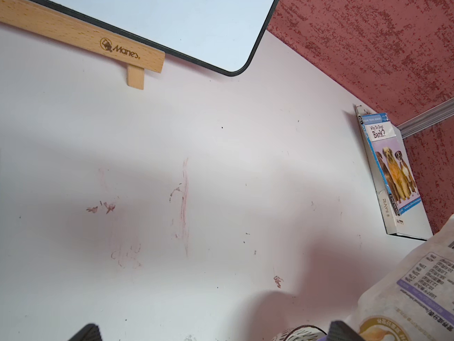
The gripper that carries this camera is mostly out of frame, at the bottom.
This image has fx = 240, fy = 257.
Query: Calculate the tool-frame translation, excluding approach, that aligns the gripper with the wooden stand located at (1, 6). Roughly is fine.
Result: 17cm to the left, 13cm up
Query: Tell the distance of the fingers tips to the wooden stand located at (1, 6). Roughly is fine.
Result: 27cm
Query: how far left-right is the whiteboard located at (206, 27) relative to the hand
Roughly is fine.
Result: 1cm to the left
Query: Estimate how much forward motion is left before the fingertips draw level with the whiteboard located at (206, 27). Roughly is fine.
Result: 25cm
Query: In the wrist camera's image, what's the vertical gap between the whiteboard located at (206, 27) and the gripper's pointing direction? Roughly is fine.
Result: 13cm up
